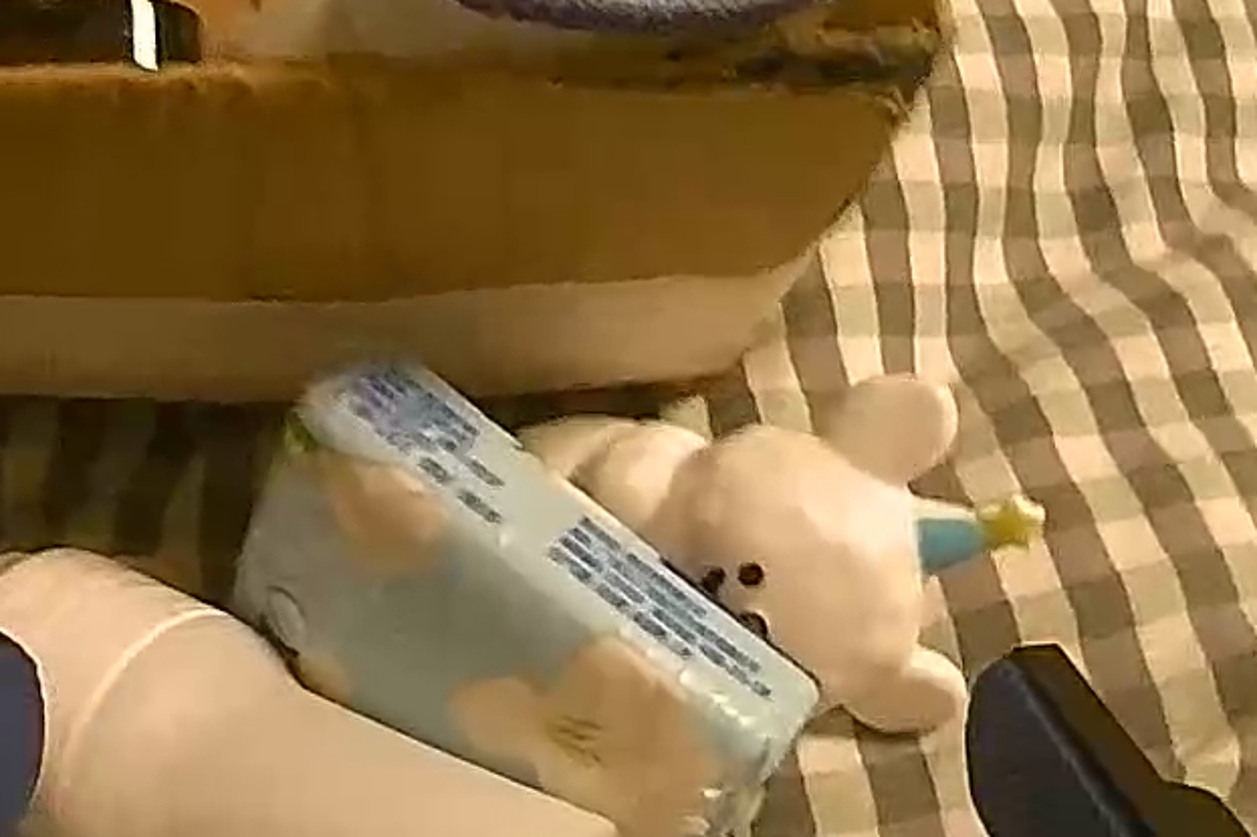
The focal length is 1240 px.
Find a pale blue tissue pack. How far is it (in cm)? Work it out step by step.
Position in the image: (515, 600)
Edge pixels: (278, 456), (743, 821)
Size in the image = √((743 − 278)² + (821 − 456)²) = 591 px
Physical size ≈ 8.1 cm
Distance from the camera = focal length × physical size / size in the image = 1240 × 8.1 / 591 = 17.0 cm
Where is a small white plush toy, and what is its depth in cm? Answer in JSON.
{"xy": [797, 541], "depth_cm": 16.4}
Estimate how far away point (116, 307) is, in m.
0.171
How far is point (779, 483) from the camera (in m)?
0.168
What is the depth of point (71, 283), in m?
0.164
